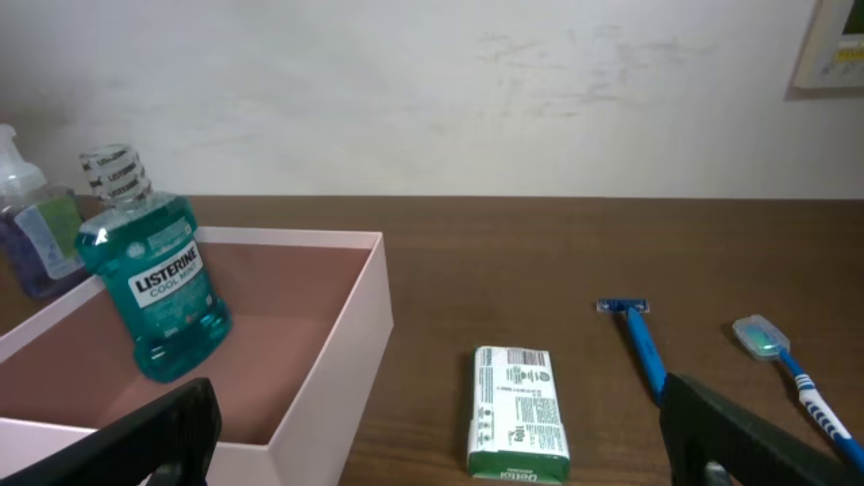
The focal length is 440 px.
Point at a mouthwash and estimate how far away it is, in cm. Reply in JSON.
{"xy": [137, 245], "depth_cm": 28.5}
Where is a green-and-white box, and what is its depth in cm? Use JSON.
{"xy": [517, 439], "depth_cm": 24.7}
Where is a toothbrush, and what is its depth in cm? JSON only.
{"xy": [763, 339], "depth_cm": 32.8}
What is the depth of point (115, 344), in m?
0.32
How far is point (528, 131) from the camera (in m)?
0.57
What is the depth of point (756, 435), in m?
0.07
